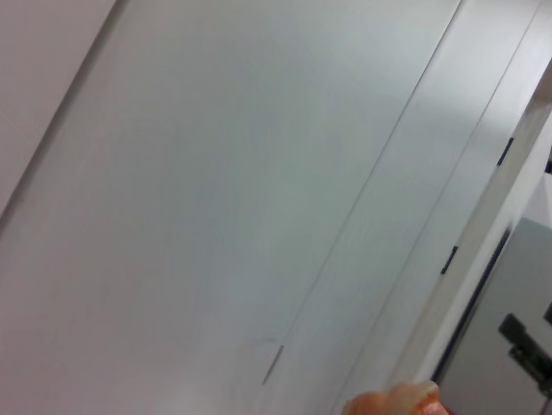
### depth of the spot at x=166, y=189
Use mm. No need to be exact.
about 300 millimetres

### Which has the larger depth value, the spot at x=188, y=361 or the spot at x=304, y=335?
the spot at x=304, y=335

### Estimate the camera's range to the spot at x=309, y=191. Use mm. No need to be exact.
about 456 millimetres

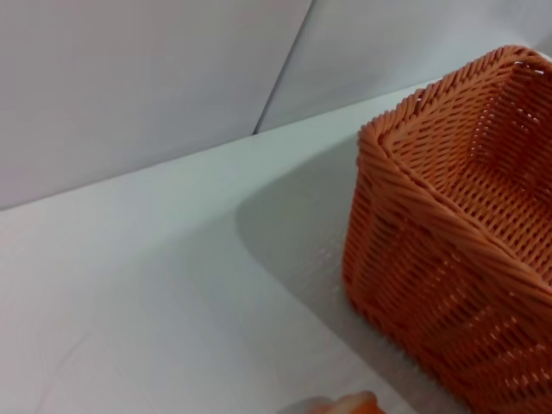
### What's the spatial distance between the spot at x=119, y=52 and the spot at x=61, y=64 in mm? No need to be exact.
about 26 millimetres

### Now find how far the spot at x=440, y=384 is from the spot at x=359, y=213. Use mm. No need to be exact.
about 98 millimetres

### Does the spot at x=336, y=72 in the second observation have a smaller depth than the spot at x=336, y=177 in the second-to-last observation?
yep

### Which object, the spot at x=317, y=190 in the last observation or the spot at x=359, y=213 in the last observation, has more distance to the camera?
the spot at x=317, y=190 in the last observation

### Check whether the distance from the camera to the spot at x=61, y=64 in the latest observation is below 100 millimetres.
nope

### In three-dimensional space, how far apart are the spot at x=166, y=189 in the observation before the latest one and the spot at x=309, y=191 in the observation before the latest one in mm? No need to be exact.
about 176 millimetres

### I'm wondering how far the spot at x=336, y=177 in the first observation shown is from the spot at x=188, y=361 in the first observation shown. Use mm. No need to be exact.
about 192 millimetres

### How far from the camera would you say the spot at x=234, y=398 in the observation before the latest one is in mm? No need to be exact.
about 507 millimetres

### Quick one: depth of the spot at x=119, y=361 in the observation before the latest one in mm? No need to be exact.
about 331 millimetres

